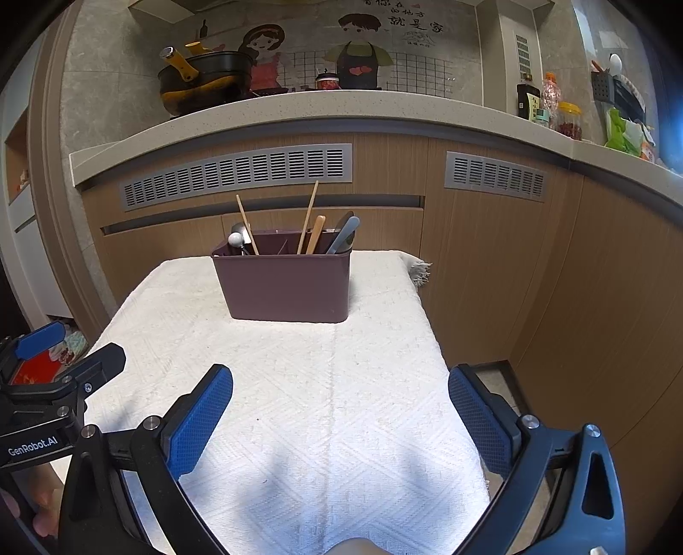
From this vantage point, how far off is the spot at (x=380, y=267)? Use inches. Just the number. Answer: 19.3
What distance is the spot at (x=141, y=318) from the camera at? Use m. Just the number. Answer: 0.363
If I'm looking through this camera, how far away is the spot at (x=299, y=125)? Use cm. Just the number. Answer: 42.6
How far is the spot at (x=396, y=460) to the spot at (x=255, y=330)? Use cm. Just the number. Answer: 24.7
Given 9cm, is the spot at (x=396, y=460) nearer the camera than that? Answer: nope
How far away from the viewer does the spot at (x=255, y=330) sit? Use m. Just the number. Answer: 0.349
